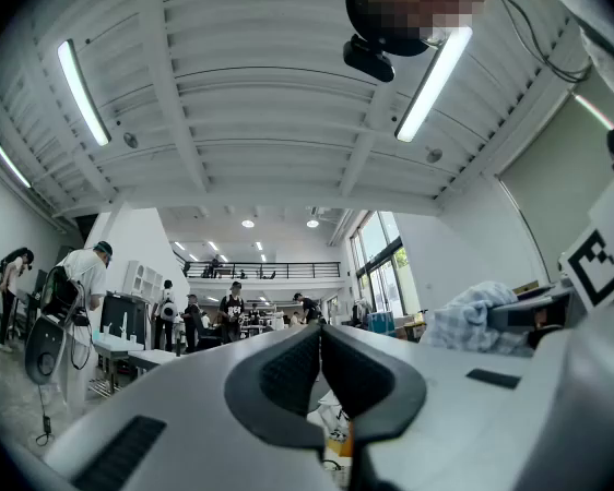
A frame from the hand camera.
| 3D dist the surface at (240, 183) to the surface at (332, 282) | 18 feet |
| the surface at (240, 183) camera depth | 7 feet |
| the surface at (287, 174) distance from lens | 7 feet |
| the surface at (332, 282) z-depth | 22 feet |
| spatial distance the surface at (185, 289) to the surface at (292, 146) | 20 feet |
